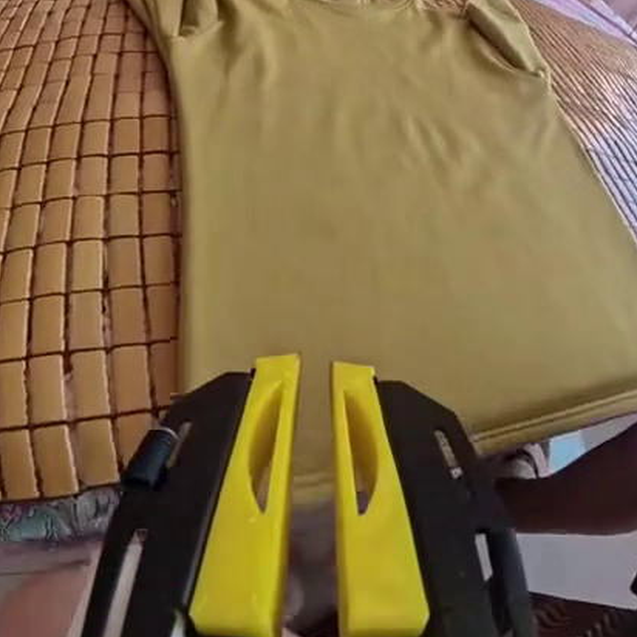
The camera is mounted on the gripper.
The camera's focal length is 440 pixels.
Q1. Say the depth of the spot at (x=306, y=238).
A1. From the lens, the spot at (x=306, y=238) is about 293mm away.

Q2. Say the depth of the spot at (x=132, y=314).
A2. From the lens, the spot at (x=132, y=314) is about 246mm away.

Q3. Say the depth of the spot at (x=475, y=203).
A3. From the lens, the spot at (x=475, y=203) is about 351mm away.

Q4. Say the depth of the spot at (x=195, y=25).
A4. From the lens, the spot at (x=195, y=25) is about 389mm away.

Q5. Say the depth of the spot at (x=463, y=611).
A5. From the lens, the spot at (x=463, y=611) is about 56mm away.

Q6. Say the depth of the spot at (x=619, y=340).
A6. From the lens, the spot at (x=619, y=340) is about 329mm away.

